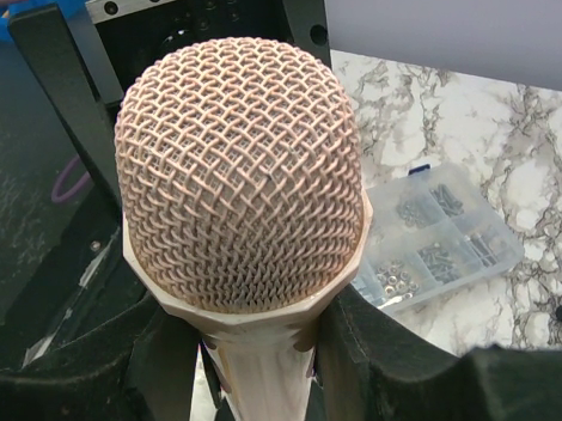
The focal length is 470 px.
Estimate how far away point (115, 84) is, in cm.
22.0
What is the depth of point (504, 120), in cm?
63.2
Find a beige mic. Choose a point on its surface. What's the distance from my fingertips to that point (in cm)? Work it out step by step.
Where the fingertips would meet: pixel (262, 274), depth ≈ 14.9 cm
Beige mic: pixel (246, 208), depth ≈ 6.9 cm
Forward = object depth - fingertip depth = 6.9 - 14.9 = -8.0 cm
Right of the fingertips ≈ 0.1 cm
Down from the fingertips ≈ -2.0 cm
Straight-line distance = √(forward² + right² + down²) = √((-8.0)² + 0.1² + (-2.0)²) = 8.2 cm
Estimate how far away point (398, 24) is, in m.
0.703
